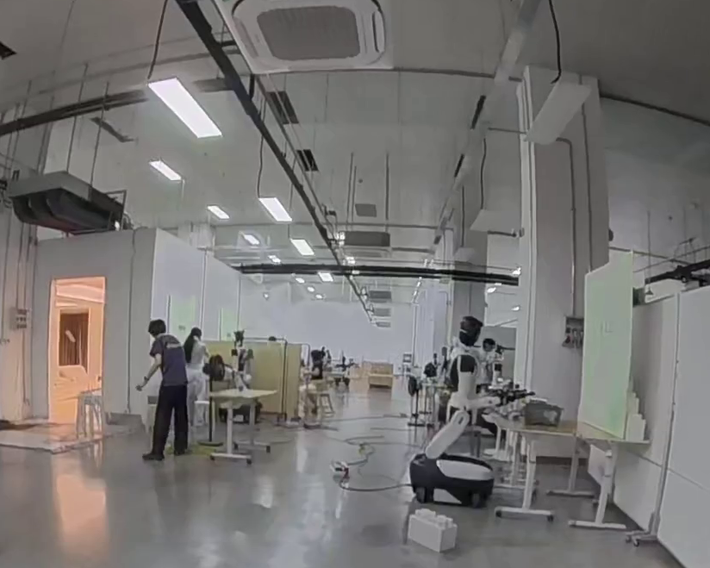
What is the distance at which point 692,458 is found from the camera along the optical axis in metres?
2.453

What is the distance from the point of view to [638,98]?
18.533 feet

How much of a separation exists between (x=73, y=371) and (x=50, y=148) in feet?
10.759

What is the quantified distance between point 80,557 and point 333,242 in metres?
5.861

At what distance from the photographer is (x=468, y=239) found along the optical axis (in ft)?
23.861

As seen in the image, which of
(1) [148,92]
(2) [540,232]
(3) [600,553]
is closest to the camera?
(3) [600,553]

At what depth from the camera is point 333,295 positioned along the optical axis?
23.594ft

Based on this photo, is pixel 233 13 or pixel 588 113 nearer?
pixel 233 13

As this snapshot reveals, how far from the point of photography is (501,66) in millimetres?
4560

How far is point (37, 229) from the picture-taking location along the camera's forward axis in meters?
6.670

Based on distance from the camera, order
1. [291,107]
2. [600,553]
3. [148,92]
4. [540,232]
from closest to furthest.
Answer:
[600,553] < [148,92] < [540,232] < [291,107]

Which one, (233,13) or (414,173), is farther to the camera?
(414,173)

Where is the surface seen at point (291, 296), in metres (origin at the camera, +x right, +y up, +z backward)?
(-0.930, -0.179, -7.272)

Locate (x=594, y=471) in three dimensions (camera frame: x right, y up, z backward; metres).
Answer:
(2.305, -1.640, -4.061)

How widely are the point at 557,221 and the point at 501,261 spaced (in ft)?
5.039

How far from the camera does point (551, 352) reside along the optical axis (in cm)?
533.5

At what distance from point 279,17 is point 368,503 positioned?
11.530 feet

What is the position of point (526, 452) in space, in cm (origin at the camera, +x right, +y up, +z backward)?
(173.6, -160.3, -450.5)

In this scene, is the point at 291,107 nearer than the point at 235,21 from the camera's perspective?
No

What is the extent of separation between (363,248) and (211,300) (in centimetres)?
243.2

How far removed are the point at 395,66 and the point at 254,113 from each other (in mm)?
2166

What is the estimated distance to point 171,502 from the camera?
3.320 metres

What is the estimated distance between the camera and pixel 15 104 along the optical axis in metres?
5.089
